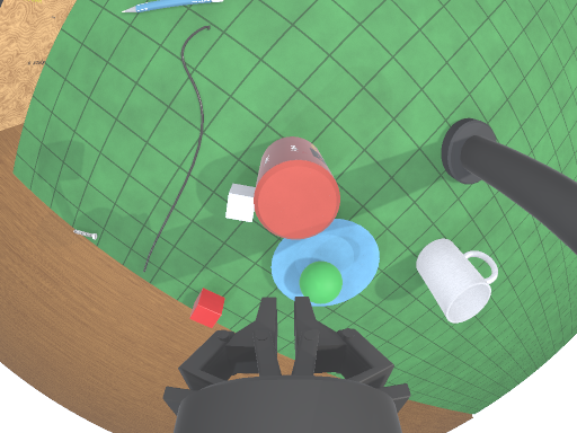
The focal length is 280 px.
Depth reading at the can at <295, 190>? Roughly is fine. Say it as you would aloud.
Twenty-three centimetres
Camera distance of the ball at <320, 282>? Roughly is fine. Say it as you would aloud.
Thirty-four centimetres
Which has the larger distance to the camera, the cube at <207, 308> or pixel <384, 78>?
The cube at <207, 308>
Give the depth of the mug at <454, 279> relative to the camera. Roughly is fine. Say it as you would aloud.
Thirty-one centimetres
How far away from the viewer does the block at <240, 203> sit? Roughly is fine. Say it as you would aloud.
Thirty-two centimetres
